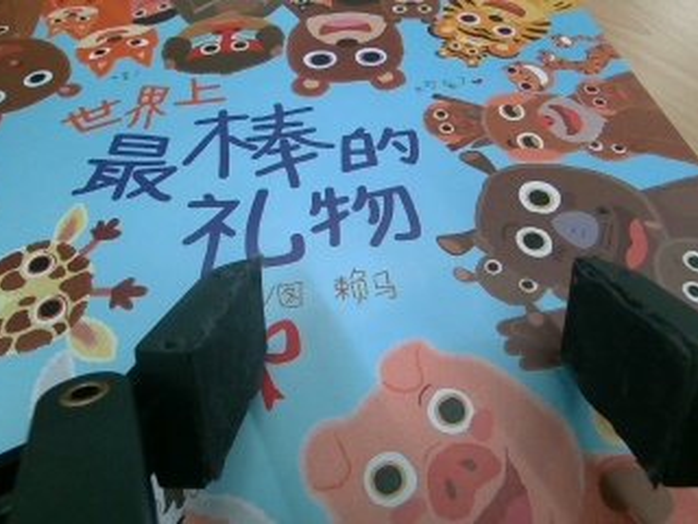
what is distance of the point at (356, 370) to the camera
Answer: Approximately 103 millimetres.
Camera distance of the point at (389, 348)?
Answer: Approximately 105 millimetres.
How far is the point at (550, 31) located from the point at (389, 348)?
Answer: Approximately 145 millimetres.
How far is the point at (236, 252) from me, looking through this camera?
Answer: Approximately 123 millimetres.
dist the point at (164, 79) to the point at (356, 370)?
Answer: Approximately 127 millimetres.
Is the camera more than 380 millimetres away from the point at (550, 31)?
Answer: No.
